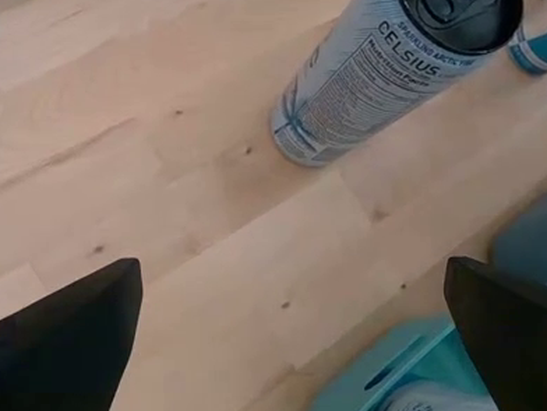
How far left or right of the fingertips is the dark-topped can located at (392,52)? (in m) Roughly is fine. Format: JSON Use signs: + is right.
Answer:
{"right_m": 0.04}
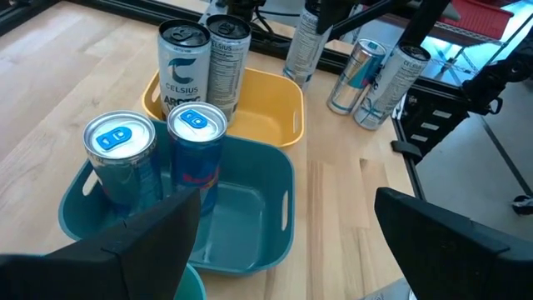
How far left or right of the fingertips is the teal tray located at (241,217)? (in m) Roughly is fine. Format: JSON Positive means right.
Answer:
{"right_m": -0.04}
